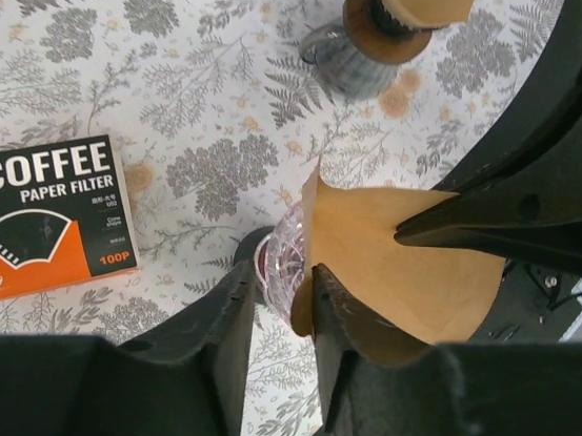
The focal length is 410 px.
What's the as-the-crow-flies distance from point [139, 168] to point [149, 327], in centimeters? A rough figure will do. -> 17 centimeters
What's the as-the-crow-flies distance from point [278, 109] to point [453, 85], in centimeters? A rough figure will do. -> 26 centimeters
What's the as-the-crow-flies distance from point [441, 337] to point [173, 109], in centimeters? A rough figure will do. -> 39 centimeters
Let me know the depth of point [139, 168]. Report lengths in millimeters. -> 448 millimeters
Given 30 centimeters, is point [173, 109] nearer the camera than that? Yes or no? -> No
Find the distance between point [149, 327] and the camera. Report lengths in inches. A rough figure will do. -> 17 inches
